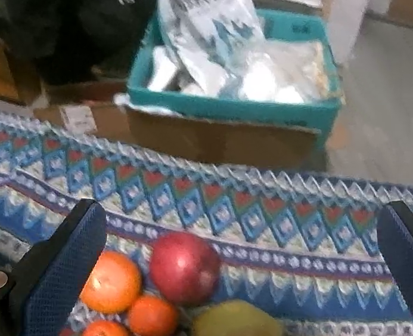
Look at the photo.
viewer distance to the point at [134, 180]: 433mm
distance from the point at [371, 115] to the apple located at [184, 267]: 955mm
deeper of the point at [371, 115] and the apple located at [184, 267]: The point at [371, 115]
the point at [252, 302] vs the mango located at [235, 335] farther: The point at [252, 302]
